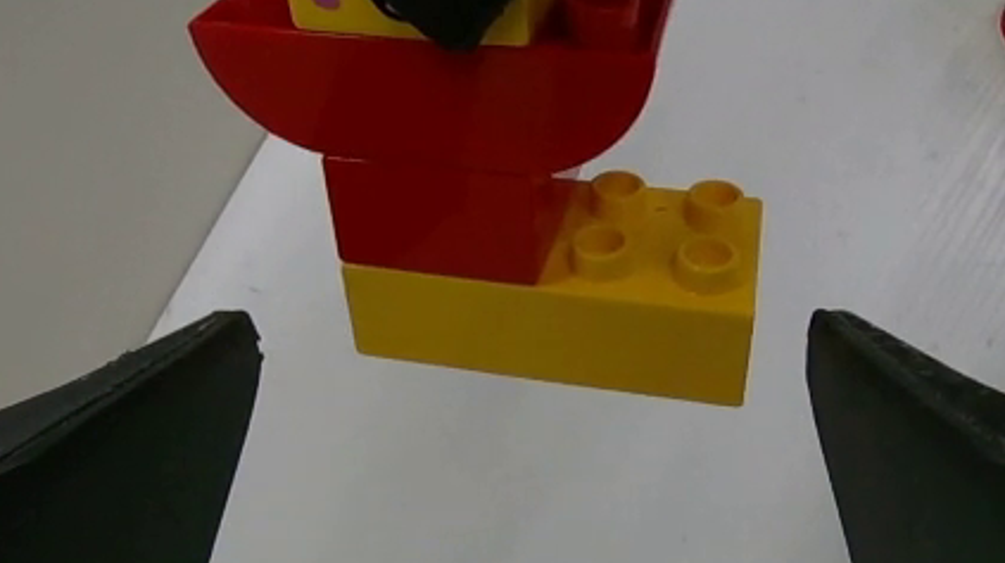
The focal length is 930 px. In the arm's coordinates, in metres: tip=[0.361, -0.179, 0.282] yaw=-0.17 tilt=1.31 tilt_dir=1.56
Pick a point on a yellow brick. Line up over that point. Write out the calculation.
Yellow brick: pixel (640, 305)
Where the gripper would land: (524, 330)
Gap right in the picture ≈ 0.022 m
Gap up in the picture ≈ 0.001 m
Picture right, in the arm's axes = (cos(yaw), sin(yaw)) = (cos(-0.17), sin(-0.17)) = (0.986, -0.169)
Picture up, in the arm's axes = (-sin(yaw), cos(yaw)) = (0.169, 0.986)
Move = gap right · picture right + gap up · picture up = 0.022 · (0.986, -0.169) + 0.001 · (0.169, 0.986) = (0.022, -0.003) m
Target = tip + move = (0.361, -0.179) + (0.022, -0.003) = (0.383, -0.182) m
Distance to move = √(0.022² + (-0.003)²) = 0.022 m
Lined up before the move (within 0.02 m)? 0.022 ≥ 0.02, so no
